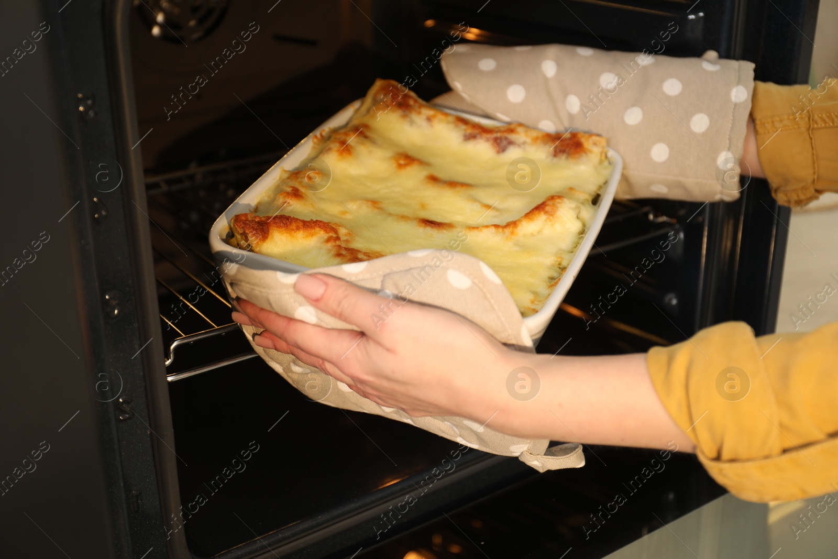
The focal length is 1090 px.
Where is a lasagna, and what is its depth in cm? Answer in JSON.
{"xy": [433, 194], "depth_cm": 75.2}
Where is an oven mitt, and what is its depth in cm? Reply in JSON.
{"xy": [423, 287], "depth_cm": 61.6}
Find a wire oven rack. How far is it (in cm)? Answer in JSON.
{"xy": [204, 283], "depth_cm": 96.5}
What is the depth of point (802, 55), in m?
0.77
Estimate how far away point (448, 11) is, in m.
0.96
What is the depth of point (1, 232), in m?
0.53
